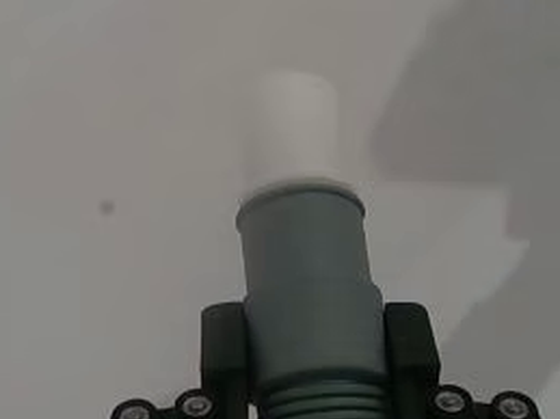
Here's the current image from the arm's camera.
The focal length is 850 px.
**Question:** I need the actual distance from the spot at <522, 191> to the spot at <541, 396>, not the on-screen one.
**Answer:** Roughly 6.9 centimeters.

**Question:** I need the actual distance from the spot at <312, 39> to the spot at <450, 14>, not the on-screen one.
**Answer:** Roughly 5.0 centimeters.

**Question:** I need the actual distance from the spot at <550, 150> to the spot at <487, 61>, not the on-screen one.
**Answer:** Roughly 4.2 centimeters.

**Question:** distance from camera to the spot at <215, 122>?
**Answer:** Roughly 28.7 centimeters.

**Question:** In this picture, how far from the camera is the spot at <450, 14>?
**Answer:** Roughly 30.6 centimeters.

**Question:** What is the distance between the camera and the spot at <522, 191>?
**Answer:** Roughly 26.0 centimeters.

